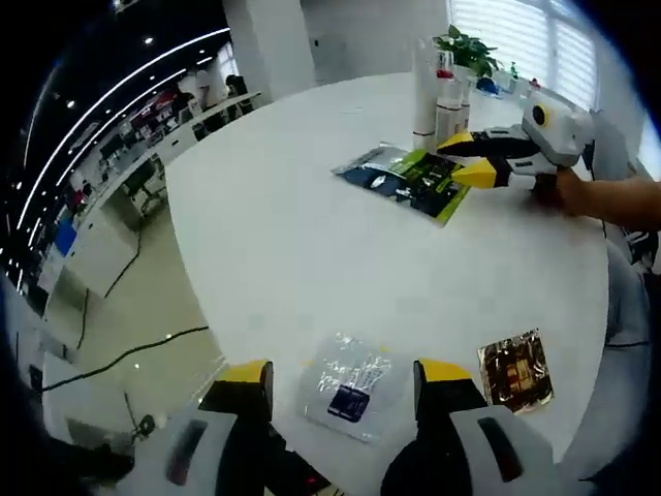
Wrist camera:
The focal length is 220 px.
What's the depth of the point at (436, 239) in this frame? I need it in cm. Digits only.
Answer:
18
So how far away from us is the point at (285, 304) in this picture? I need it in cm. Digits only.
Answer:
17
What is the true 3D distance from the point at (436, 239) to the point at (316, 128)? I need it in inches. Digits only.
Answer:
14
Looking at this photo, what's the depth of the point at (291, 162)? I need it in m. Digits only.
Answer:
0.31
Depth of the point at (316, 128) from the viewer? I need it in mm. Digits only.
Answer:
391
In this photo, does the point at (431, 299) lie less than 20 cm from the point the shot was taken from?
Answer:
yes
